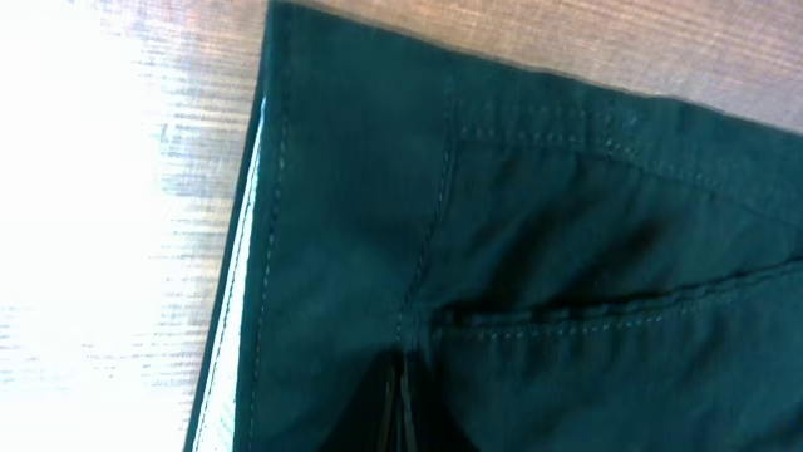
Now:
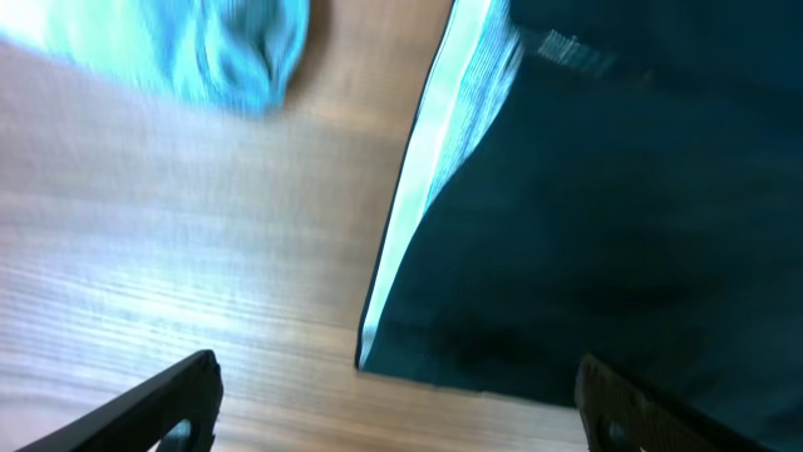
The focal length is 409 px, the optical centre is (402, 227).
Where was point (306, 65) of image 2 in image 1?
out of view
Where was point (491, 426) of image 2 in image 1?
out of view
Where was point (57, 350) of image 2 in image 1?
out of view
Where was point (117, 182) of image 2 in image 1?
out of view
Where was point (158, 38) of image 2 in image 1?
out of view
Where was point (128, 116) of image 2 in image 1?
out of view
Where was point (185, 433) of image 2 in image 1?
on the gripper
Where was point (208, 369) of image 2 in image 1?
on the gripper
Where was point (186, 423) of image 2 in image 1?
on the gripper
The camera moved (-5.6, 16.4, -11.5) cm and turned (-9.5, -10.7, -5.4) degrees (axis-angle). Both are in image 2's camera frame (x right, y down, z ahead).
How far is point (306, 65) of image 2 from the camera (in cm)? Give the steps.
Match in image 1: out of view, so can't triangulate
Depth by eye ≈ 23.0 cm
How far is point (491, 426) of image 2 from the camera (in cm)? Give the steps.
Match in image 1: out of view, so can't triangulate
Depth by eye ≈ 31.3 cm
